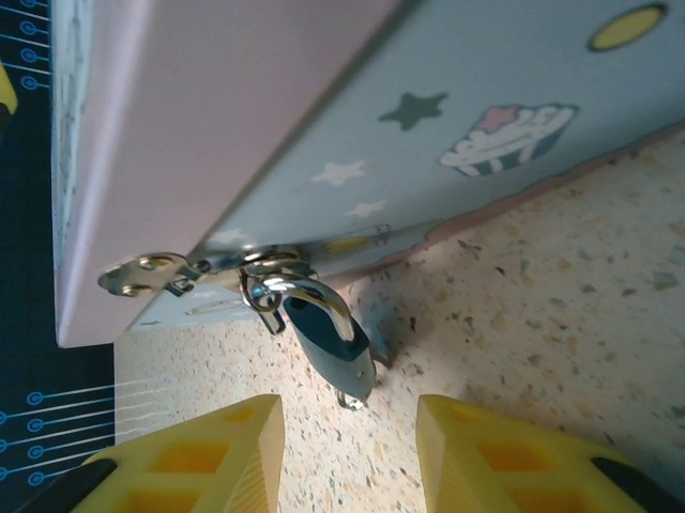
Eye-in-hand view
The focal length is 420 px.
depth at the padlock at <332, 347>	0.096 m
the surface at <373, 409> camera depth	0.122 m
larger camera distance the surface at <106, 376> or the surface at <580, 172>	The surface at <106, 376>
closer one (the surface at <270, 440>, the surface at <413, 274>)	The surface at <270, 440>
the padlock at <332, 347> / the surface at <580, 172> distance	0.061 m
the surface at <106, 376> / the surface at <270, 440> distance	0.649 m
